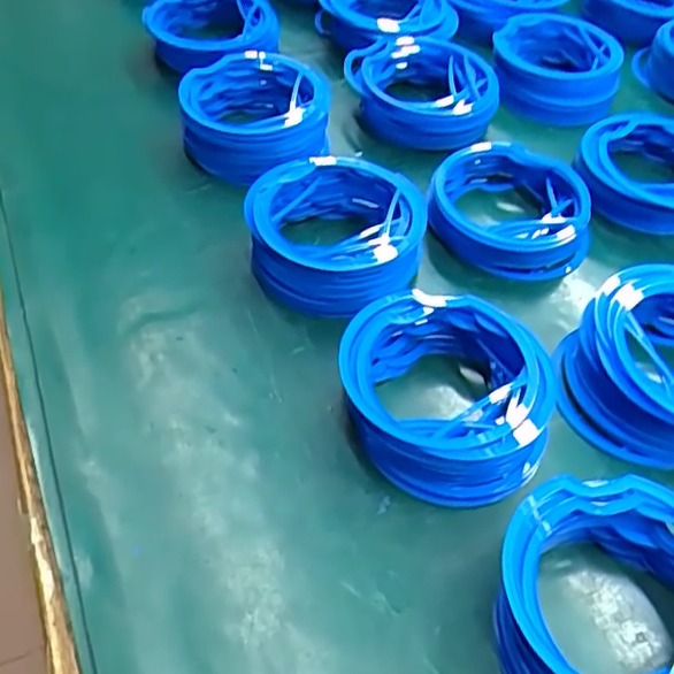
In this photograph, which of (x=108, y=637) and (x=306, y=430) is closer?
(x=108, y=637)

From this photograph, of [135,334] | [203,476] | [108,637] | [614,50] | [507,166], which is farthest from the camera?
[614,50]

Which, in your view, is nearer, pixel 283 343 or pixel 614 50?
pixel 283 343

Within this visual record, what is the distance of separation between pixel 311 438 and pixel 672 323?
0.715 feet

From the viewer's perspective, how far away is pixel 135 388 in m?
0.366

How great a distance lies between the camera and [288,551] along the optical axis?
0.316 meters

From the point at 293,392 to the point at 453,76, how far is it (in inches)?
11.71

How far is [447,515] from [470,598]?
0.039 metres

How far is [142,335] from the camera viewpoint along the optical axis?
38.7 centimetres

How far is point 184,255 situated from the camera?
43.3 centimetres

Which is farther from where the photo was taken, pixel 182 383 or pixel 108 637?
pixel 182 383

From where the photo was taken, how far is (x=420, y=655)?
29.0cm

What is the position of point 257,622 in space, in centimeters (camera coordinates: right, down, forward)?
(-3.3, 11.8, 29.6)

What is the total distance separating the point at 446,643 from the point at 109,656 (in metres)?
0.135

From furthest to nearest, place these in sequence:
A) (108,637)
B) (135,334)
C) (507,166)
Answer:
(507,166) → (135,334) → (108,637)

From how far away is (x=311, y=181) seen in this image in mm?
429

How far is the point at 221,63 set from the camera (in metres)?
0.502

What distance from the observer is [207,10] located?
598 mm

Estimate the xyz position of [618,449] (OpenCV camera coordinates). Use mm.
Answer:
(139, 55, 354)

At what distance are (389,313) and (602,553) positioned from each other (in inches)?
5.90

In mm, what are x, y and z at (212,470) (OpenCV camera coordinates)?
(-59, 63, 339)

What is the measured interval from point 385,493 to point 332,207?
0.194 meters

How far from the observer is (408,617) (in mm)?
300
